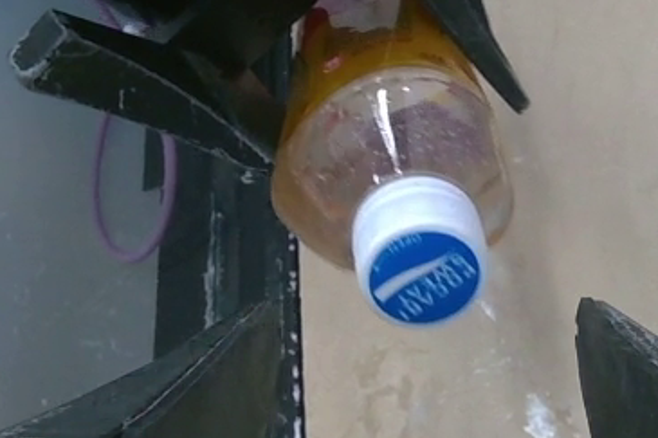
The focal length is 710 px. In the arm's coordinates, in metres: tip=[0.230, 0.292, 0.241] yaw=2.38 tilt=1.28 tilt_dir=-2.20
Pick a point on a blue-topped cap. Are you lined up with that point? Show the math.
Blue-topped cap: pixel (417, 258)
Going straight down, the gripper lands at: (435, 322)
Gap right in the picture ≈ 0.000 m
Gap up in the picture ≈ 0.011 m
Picture right, in the arm's axes = (cos(yaw), sin(yaw)) = (cos(2.38), sin(2.38)) = (-0.724, 0.690)
Picture up, in the arm's axes = (-sin(yaw), cos(yaw)) = (-0.690, -0.724)
Move = gap right × picture right + gap up × picture up = 0.000 × (-0.724, 0.690) + 0.011 × (-0.690, -0.724) = (-0.008, -0.008) m
New position = tip + move = (0.230, 0.292) + (-0.008, -0.008) = (0.222, 0.284) m
Length of the move = √((-0.008)² + (-0.008)²) = 0.011 m
Lined up (within 0.02 m)? 0.011 < 0.02, so yes
